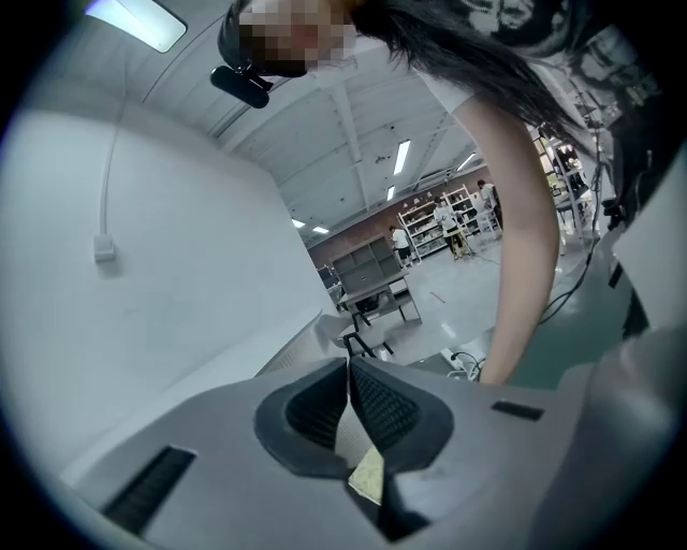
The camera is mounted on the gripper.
Input: Depth of the spot at pixel x=365, y=226 minus depth of the spot at pixel x=463, y=330 (centimetres)? Tell me briefly.
Output: The spot at pixel x=365, y=226 is 296 centimetres farther back.
Input: Where along the depth axis is the spot at pixel x=294, y=173, counting from the camera (centimetres)? Tell me briefly.
Output: Maybe 235 centimetres.
Input: How far is the spot at pixel x=349, y=272 from where the picture was taken (centimetres)? Tell me briefly.
Output: 240 centimetres from the camera.
Input: camera to the spot at pixel x=345, y=163 distance pls
Give it in centimetres. Tell me briefly.
Output: The depth is 258 centimetres.
Input: How much distance separates the camera from the spot at pixel x=333, y=157 (centimetres)? Tell me briefly.
Output: The spot at pixel x=333, y=157 sits about 234 centimetres away.
